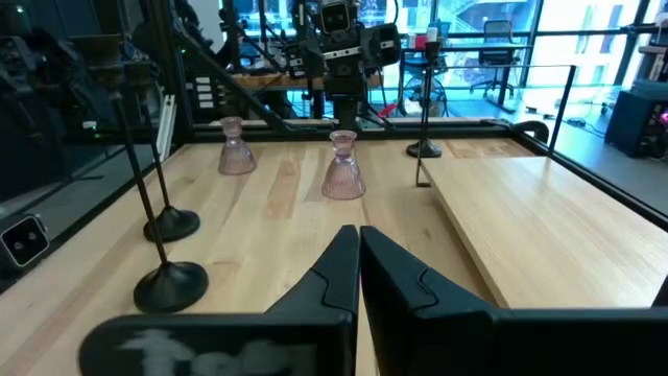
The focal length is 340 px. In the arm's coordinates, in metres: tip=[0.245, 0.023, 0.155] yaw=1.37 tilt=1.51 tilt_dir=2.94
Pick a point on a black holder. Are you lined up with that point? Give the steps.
Black holder: pixel (172, 286)
Going straight down, the gripper lands: below the picture
Error right in the picture ≈ -0.172 m
Error up in the picture ≈ 0.163 m
Picture right, in the arm's axes = (cos(yaw), sin(yaw)) = (cos(1.37), sin(1.37)) = (0.199, 0.980)
Picture up, in the arm's axes = (-sin(yaw), cos(yaw)) = (-0.980, 0.199)
Move = error right * picture right + error up * picture up = -0.172 * (0.199, 0.980) + 0.163 * (-0.980, 0.199) = (-0.194, -0.136) m
New position = tip + move = (0.245, 0.023) + (-0.194, -0.136) = (0.051, -0.113) m
Length of the move = sqrt((-0.194)^2 + (-0.136)^2) = 0.237 m
Lined up (within 0.02 m)? 0.237 >= 0.02, so no
